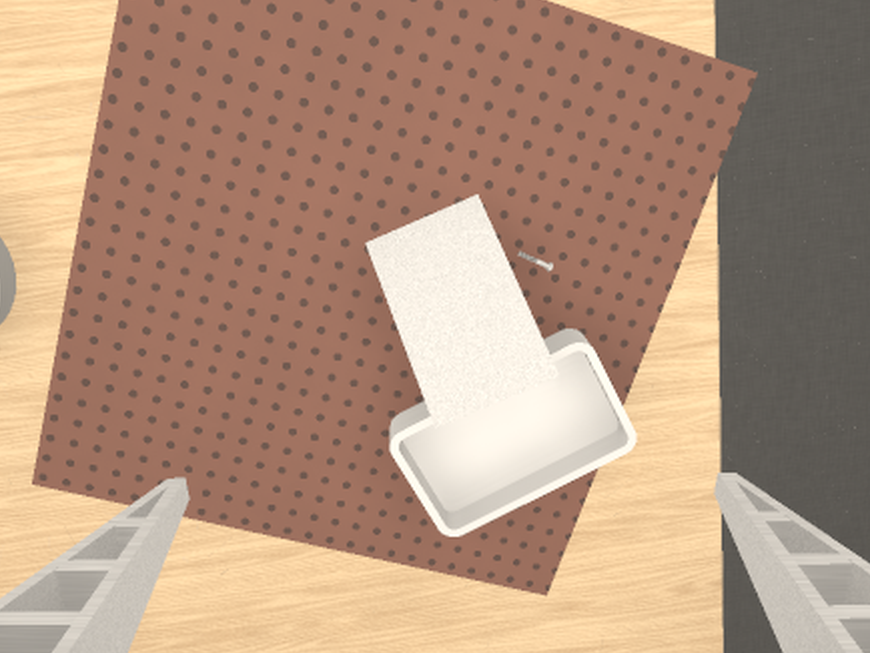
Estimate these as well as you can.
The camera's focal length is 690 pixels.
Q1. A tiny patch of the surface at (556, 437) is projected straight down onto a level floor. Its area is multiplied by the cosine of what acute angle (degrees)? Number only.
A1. 0

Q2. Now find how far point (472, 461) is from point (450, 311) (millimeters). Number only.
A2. 118

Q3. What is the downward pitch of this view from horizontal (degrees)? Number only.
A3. 70

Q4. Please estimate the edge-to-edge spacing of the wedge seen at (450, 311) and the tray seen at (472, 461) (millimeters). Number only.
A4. 6

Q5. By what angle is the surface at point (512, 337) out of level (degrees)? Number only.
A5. 34

